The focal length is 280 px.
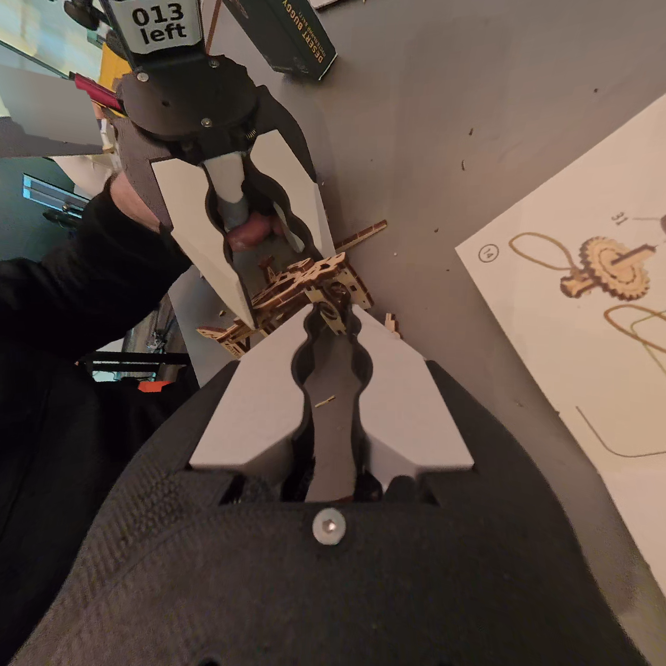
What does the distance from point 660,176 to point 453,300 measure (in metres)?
0.067

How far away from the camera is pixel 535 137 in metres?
0.109

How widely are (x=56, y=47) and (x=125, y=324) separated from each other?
498.4cm

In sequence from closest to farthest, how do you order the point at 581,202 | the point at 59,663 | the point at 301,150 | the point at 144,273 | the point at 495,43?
the point at 59,663
the point at 581,202
the point at 495,43
the point at 301,150
the point at 144,273

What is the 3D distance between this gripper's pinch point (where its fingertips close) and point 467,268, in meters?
0.070

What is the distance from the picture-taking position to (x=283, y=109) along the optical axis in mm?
170

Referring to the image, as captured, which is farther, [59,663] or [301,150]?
[301,150]

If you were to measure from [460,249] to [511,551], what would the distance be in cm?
9.2

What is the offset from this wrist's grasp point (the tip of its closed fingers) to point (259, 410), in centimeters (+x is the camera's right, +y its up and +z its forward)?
(-2.1, -3.6, -7.6)

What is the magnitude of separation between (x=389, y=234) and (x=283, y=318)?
76 millimetres

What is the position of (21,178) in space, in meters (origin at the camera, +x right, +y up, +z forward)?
(-2.440, 1.212, 2.187)

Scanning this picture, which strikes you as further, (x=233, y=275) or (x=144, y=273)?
(x=144, y=273)

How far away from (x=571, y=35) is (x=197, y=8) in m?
0.171

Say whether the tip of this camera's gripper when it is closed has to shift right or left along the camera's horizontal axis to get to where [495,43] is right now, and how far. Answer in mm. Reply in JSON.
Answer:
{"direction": "right", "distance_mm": 72}

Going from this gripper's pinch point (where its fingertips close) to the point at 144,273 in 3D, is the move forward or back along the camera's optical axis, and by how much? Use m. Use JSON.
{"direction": "forward", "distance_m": 0.141}

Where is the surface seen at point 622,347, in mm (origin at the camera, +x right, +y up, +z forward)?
(79, -4, 76)

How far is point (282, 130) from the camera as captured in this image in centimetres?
16.7

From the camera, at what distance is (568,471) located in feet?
0.303

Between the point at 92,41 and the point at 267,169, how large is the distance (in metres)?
4.499

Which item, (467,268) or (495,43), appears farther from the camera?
(495,43)

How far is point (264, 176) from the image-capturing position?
0.524 feet

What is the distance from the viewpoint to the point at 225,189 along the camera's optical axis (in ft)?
0.603

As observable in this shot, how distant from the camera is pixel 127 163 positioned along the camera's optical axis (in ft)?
0.480

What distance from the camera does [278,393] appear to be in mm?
82

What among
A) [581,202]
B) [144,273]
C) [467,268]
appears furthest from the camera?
[144,273]

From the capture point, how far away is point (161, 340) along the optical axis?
128.41 inches

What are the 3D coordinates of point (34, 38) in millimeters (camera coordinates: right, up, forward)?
(-3177, 3136, 2977)
